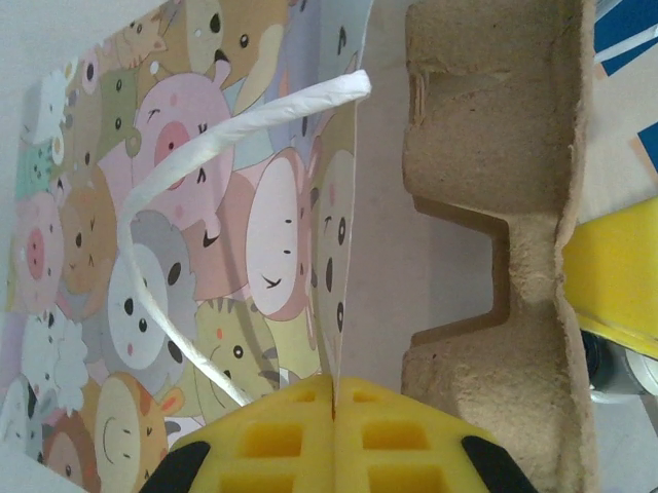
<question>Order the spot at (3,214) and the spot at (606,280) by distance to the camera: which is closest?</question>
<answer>the spot at (606,280)</answer>
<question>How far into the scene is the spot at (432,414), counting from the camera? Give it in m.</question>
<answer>Depth: 0.071 m.</answer>
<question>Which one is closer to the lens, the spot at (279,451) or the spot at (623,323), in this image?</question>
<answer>I'd say the spot at (279,451).</answer>
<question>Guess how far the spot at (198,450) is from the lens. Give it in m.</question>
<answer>I'd say 0.061 m.</answer>
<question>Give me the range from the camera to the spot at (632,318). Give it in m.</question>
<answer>It's roughly 0.094 m from the lens.</answer>
